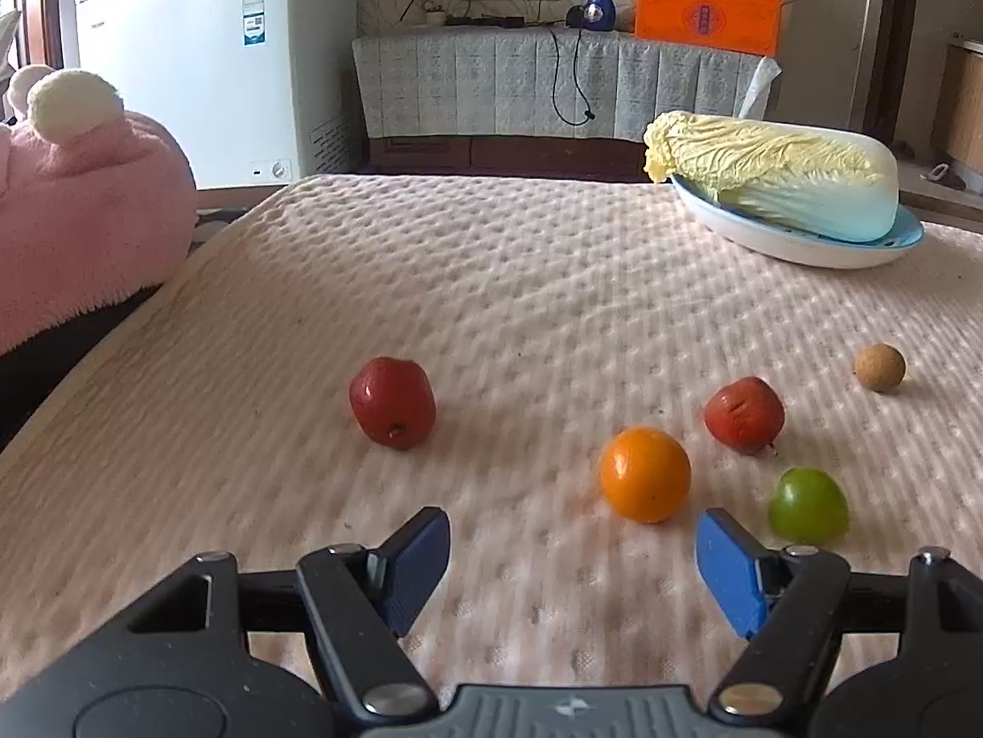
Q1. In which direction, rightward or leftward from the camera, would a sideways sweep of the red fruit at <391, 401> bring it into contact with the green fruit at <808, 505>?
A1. Rightward.

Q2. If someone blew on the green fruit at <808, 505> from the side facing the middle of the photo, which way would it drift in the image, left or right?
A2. Right.

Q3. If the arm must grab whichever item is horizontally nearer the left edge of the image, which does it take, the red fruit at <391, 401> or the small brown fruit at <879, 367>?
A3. The red fruit.

